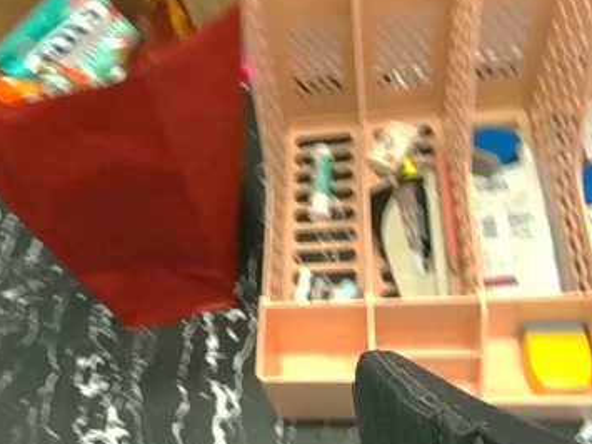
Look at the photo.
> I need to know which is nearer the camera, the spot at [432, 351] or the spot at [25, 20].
spot at [432, 351]
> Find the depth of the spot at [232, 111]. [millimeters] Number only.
505
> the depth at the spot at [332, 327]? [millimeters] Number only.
528
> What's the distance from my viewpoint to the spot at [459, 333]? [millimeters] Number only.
516
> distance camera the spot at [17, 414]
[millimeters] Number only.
571
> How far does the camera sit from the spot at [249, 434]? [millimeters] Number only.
540
